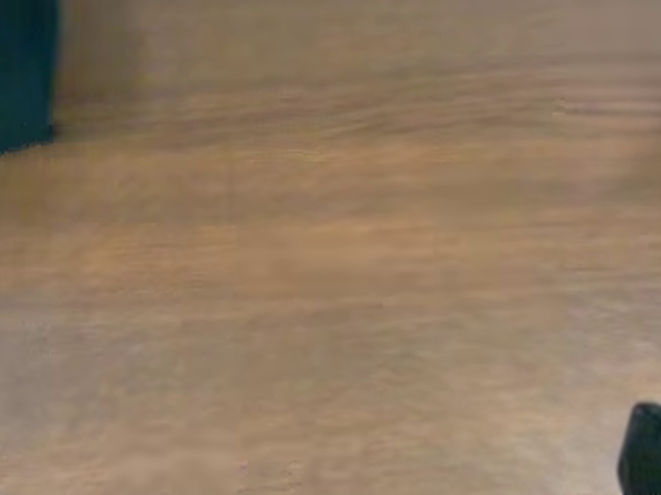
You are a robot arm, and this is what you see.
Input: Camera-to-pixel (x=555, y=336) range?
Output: 34.2 cm.
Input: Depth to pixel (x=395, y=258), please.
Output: 35.0 cm.
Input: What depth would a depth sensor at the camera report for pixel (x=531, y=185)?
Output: 37.4 cm.
